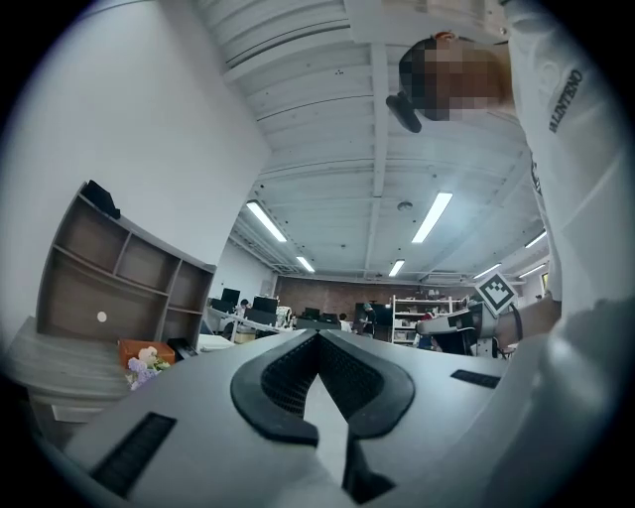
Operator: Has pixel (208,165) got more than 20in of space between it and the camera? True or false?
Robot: true
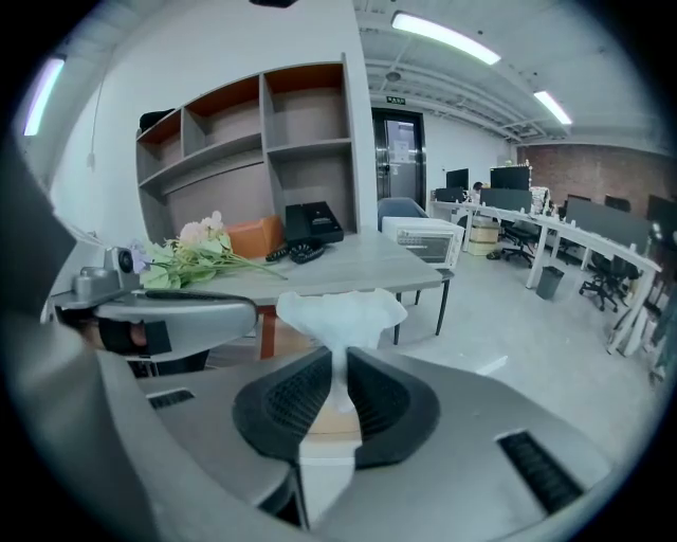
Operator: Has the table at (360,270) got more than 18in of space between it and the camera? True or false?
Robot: false
